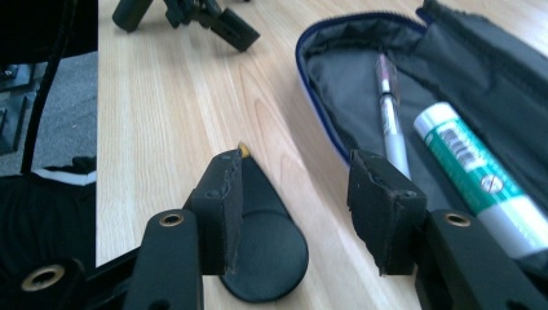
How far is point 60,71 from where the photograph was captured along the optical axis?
135.5 cm

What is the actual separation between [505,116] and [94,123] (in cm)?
132.0

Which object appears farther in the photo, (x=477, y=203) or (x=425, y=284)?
(x=477, y=203)

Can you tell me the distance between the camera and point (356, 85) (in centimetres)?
22.4

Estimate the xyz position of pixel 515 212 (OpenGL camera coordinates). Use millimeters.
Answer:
(122, -29, -140)

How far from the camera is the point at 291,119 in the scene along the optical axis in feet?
0.719

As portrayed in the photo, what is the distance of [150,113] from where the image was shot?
0.227 meters

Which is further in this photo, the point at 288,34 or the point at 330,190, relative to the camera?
the point at 288,34

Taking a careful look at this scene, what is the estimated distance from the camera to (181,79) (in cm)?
24.9

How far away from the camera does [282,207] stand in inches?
6.34

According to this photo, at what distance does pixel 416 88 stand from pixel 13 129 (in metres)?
1.490

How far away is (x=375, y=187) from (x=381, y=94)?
155mm

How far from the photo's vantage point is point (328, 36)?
22.9 cm

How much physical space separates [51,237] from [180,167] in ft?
0.460

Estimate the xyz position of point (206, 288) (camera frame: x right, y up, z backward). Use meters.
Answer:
(-0.036, -0.072, -0.150)

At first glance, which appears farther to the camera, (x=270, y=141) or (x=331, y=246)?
(x=270, y=141)

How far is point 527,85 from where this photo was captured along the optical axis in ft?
0.565
